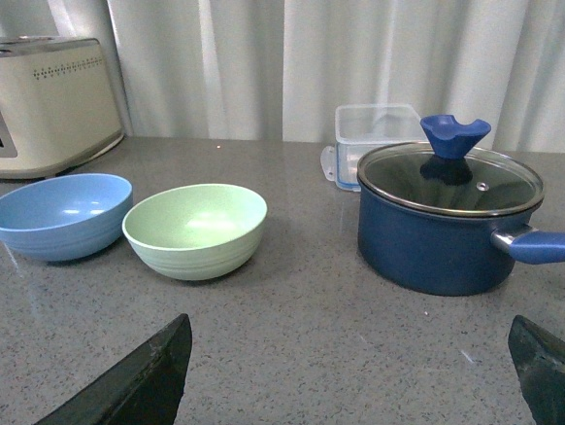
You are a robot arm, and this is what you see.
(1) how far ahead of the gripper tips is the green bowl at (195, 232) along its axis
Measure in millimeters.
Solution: 289
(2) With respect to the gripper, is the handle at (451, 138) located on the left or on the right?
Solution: right
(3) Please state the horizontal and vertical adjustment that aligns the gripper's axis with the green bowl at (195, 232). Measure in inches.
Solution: left: 5.3, down: 5.3
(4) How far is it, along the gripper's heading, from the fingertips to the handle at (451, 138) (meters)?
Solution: 0.248
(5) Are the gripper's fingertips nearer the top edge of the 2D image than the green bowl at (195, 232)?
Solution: no
